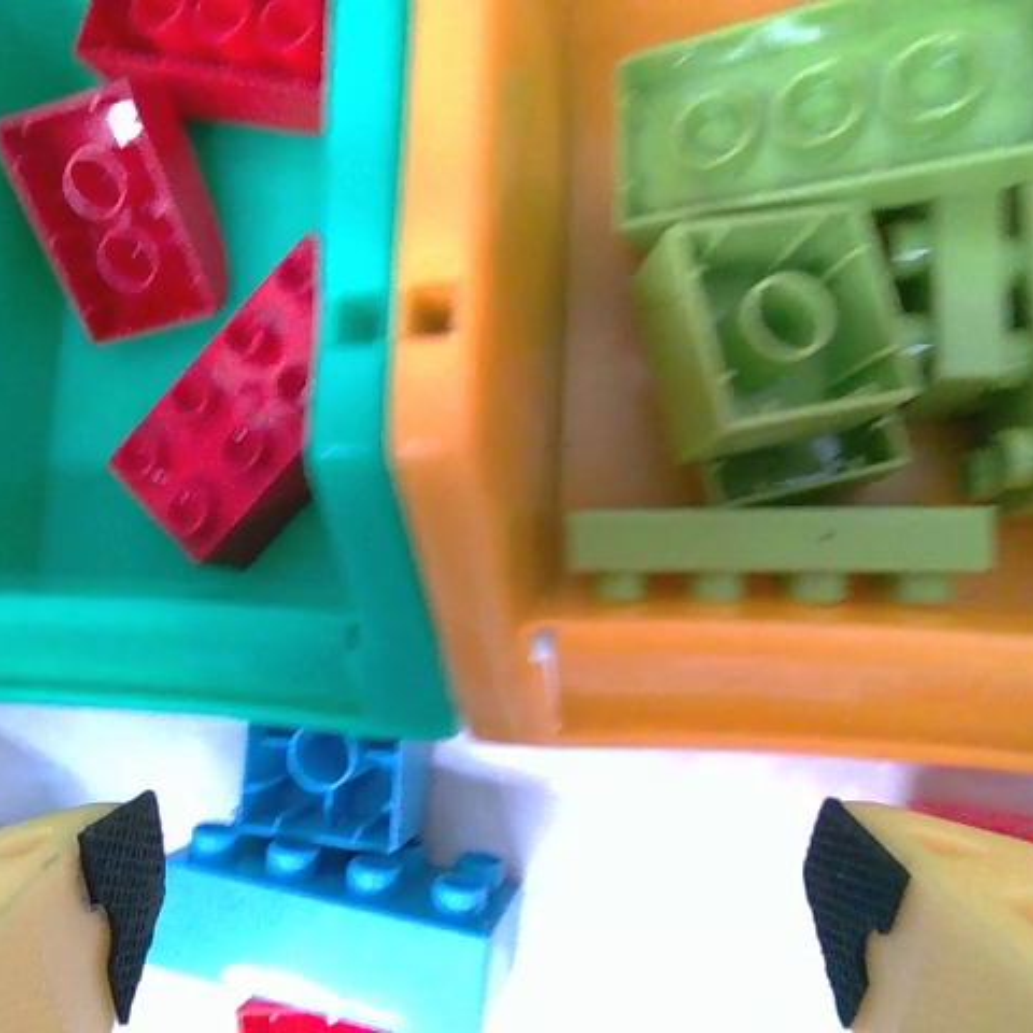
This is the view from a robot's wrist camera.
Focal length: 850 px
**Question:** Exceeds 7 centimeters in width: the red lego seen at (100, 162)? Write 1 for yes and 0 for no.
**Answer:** 0

